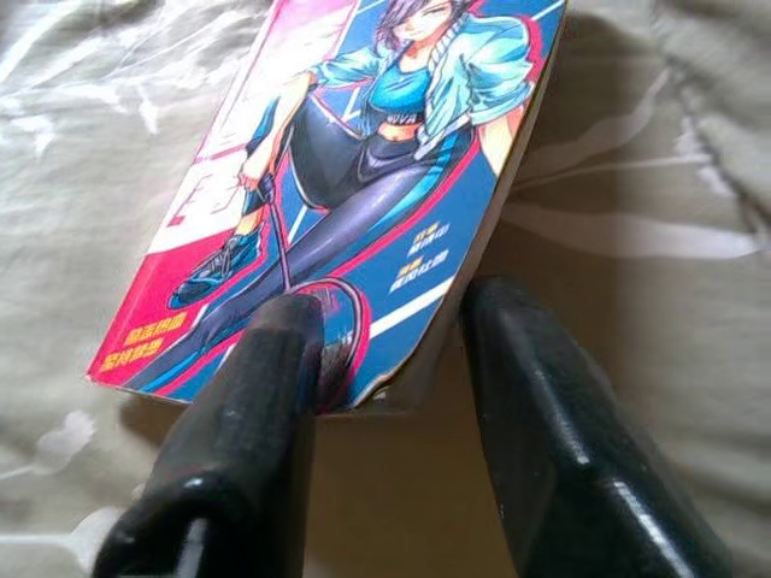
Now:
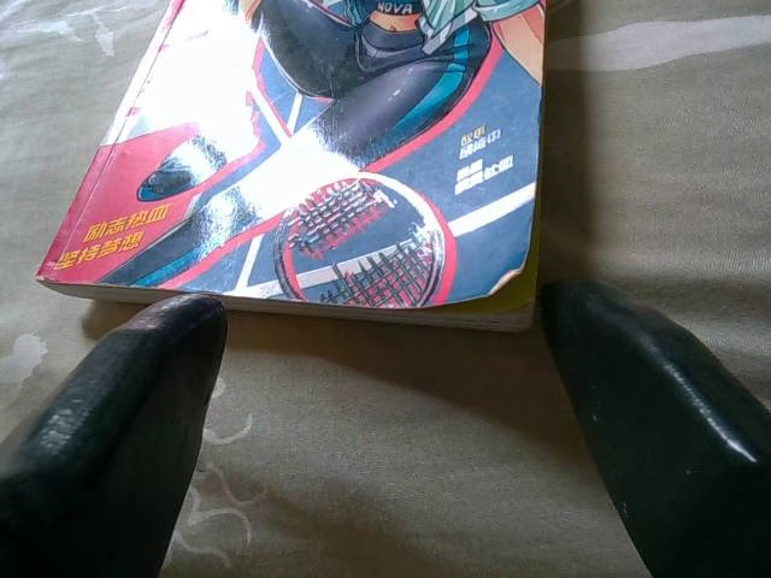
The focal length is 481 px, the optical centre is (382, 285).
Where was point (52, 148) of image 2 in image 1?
[97, 222]
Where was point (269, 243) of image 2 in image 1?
hidden
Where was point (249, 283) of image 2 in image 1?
hidden
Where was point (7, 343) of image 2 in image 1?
[59, 419]
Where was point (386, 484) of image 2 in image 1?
out of view
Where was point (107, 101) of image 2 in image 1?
[149, 182]
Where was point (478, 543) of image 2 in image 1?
out of view
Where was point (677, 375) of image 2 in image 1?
on the gripper
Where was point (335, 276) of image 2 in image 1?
hidden
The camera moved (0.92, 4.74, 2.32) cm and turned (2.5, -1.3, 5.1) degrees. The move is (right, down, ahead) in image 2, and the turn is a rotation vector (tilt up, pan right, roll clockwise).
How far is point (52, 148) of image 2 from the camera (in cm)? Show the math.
Same point in image 1: (97, 222)
Lens distortion: small
Without the rotation = (97, 222) rotated by (-2.5, 1.3, -5.1) degrees = (109, 269)
Disparity in y = 269 − 148 = 121 px
Pixels from centre = 269 − 285 = -16 px
Depth = (focal length × move down − pixels from centre × move ahead) / disparity = (481 × 4.74 − (-16) × 2.32) / 121 = (2279.94 − (-37.12)) / 121 = 2317.06 / 121 = 19.1 cm
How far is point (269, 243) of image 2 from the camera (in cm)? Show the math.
Same point in image 1: hidden, so can't triangulate
Depth by eye ≈ 12.8 cm
